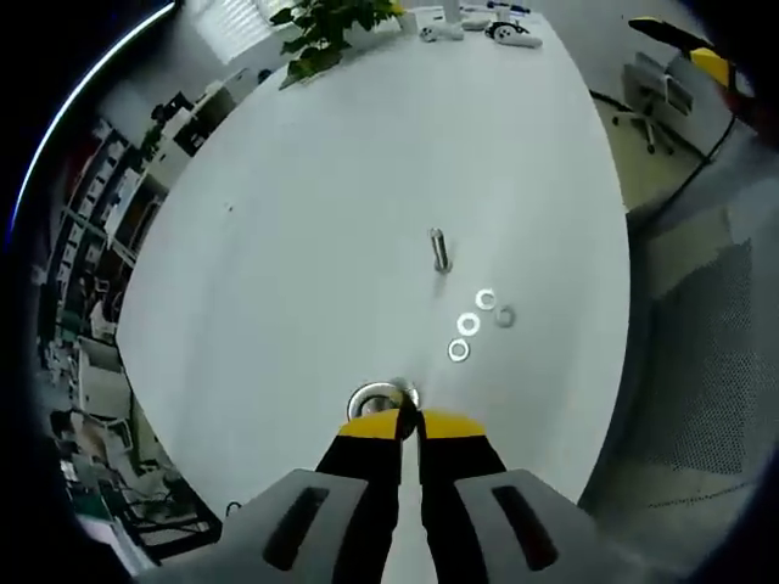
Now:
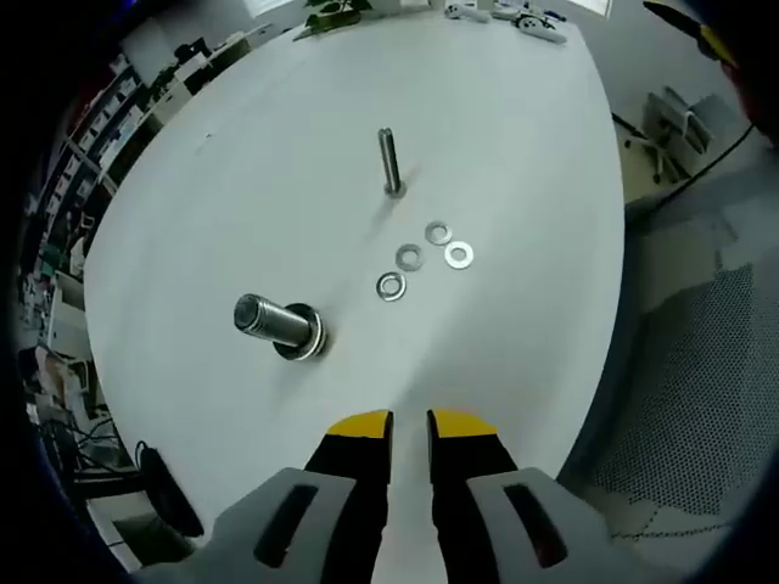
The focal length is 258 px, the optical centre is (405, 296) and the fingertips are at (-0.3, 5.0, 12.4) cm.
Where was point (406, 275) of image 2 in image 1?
[468, 339]
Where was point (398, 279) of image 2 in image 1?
[462, 343]
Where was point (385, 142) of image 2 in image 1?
[435, 238]
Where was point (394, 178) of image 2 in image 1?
[443, 258]
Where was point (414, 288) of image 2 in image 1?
[476, 348]
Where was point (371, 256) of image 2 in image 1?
[437, 328]
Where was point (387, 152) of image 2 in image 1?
[437, 243]
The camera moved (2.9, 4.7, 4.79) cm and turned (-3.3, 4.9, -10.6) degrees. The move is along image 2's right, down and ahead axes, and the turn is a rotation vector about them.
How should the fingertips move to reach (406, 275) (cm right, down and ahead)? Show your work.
Match in image 1: (468, 339)
Lens distortion: small
Without the rotation = (468, 339) rotated by (3.3, -4.9, 10.6) degrees = (437, 332)
Parallax in y = 332 - 275 = 57 px
Pixels from centre = 332 - 296 = 36 px
Depth = (focal length · move down - pixels from centre · move ahead) / parallax = (258 · 4.7 - 36 · 4.79) / 57 = (1212.6 - 172.44) / 57 = 1040.16 / 57 = 18.2 cm
Right of the camera = (x - centre x) · depth / focal length = (406 - 405) · 18.2 / 258 = 0.1 cm
Down from the camera = (y - centre y) · depth / focal length = (275 - 296) · 18.2 / 258 = -1.5 cm
From the fingertips = (right, down, depth) - fingertips = (0.1, -1.5, 18.2) - (-0.3, 5.0, 12.4) = (0.4, -6.5, 5.8) cm
If I closed now, would that point be between the fingertips? no
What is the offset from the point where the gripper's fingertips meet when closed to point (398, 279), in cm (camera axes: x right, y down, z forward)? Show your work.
Match in image 1: (462, 343)
Lens distortion: small
Without the rotation = (462, 343) rotated by (3.3, -4.9, 10.6) degrees = (431, 335)
Parallax in y = 335 - 279 = 56 px
Pixels from centre = 335 - 296 = 39 px
Depth = (focal length · move down - pixels from centre · move ahead) / parallax = (258 · 4.7 - 39 · 4.79) / 56 = (1212.6 - 186.81) / 56 = 1025.79 / 56 = 18.3 cm
Right of the camera = (x - centre x) · depth / focal length = (398 - 405) · 18.3 / 258 = -0.5 cm
Down from the camera = (y - centre y) · depth / focal length = (279 - 296) · 18.3 / 258 = -1.2 cm
From the fingertips = (right, down, depth) - fingertips = (-0.5, -1.2, 18.3) - (-0.3, 5.0, 12.4) = (-0.2, -6.2, 5.9) cm
If I closed now, would that point be between the fingertips? no
